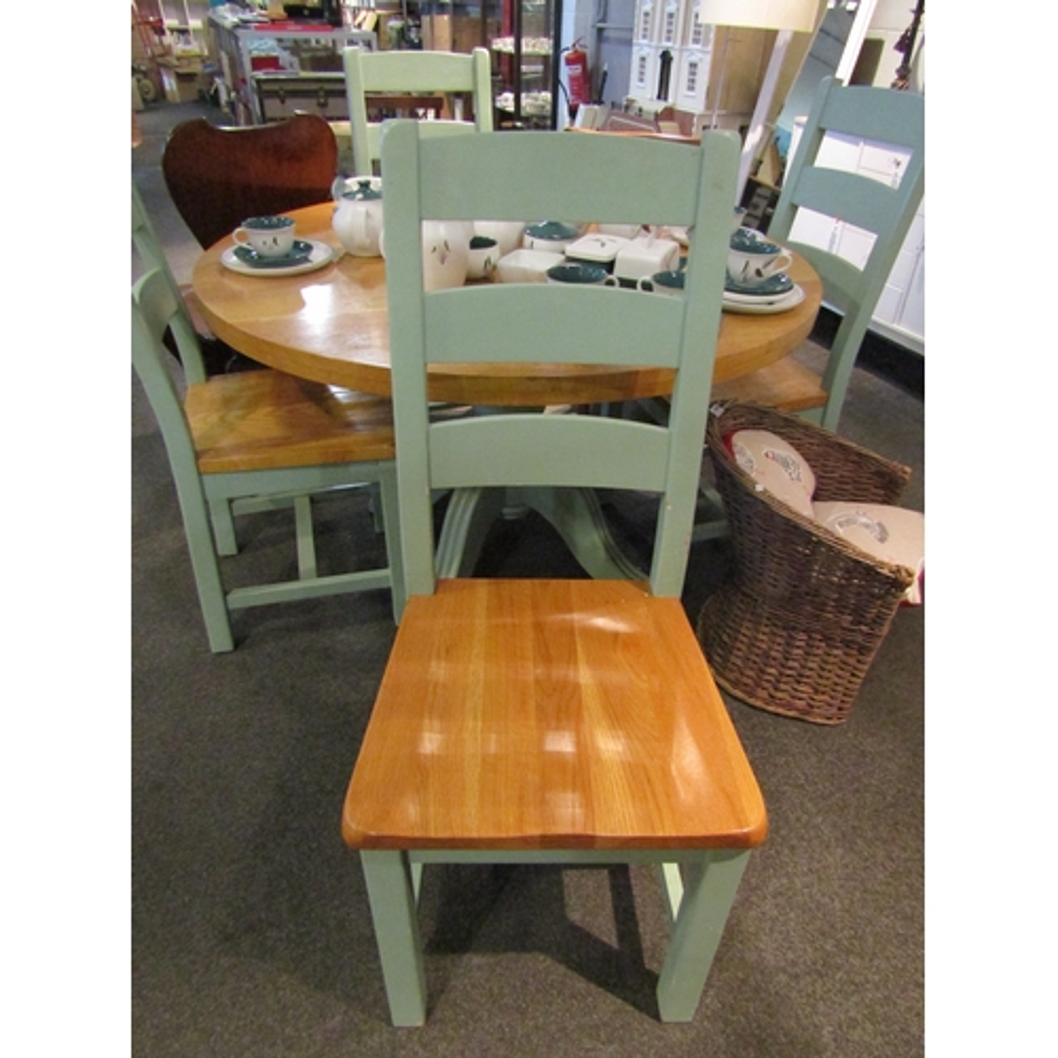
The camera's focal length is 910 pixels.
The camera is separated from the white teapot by 1.85 meters.
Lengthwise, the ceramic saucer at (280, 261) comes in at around 0.15 meters.
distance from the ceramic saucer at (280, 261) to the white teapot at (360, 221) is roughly 0.18 meters
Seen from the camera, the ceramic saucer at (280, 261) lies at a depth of 1.83 meters.
